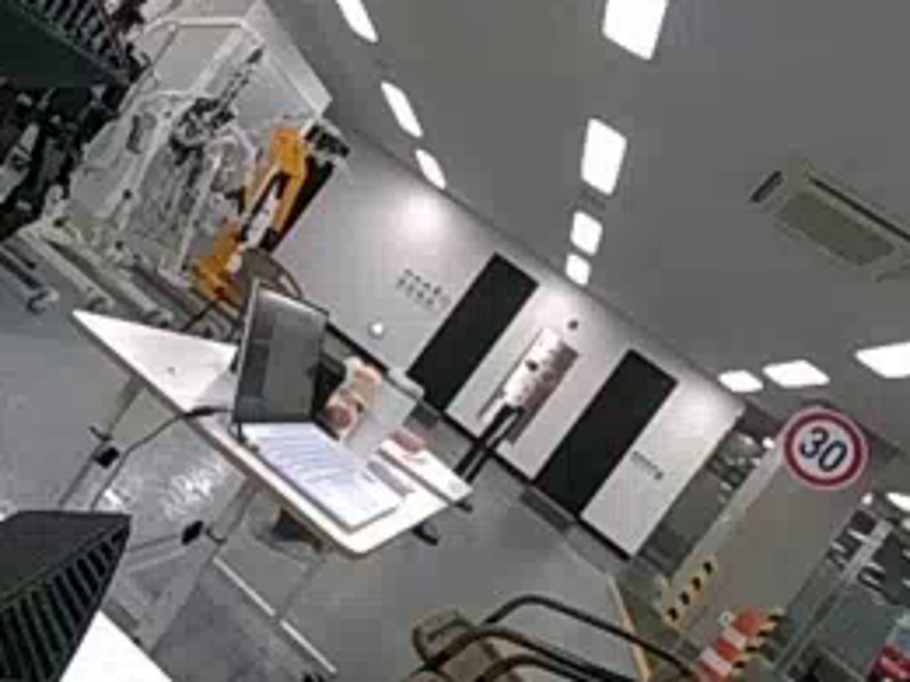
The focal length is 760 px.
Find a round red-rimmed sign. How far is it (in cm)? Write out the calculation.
Pixel: (824, 445)
Edges: (785, 449), (866, 449)
Size in the image = 866 - 785 = 81 px
Real size ~ 47.0 cm
Depth = focal length * real size / size in the image = 760 * 47.0 / 81 = 441.0 cm
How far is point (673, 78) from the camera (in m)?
3.816
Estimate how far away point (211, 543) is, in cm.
116.2
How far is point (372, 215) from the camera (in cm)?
840.1
